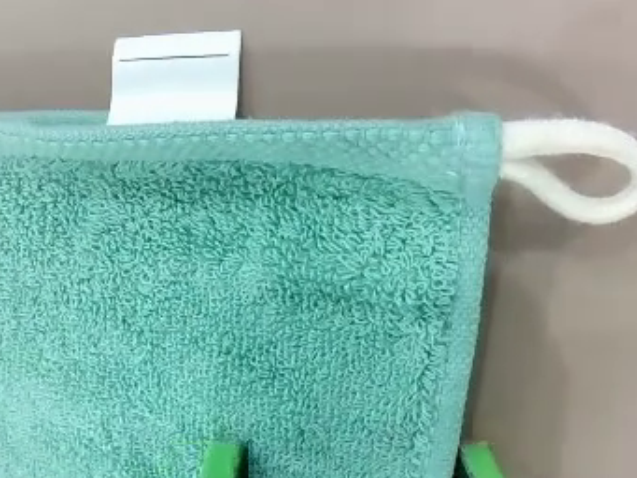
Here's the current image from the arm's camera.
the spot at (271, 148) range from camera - 12 cm
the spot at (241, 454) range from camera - 14 cm
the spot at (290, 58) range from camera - 14 cm
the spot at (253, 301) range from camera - 14 cm
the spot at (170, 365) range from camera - 14 cm
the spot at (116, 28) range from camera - 15 cm
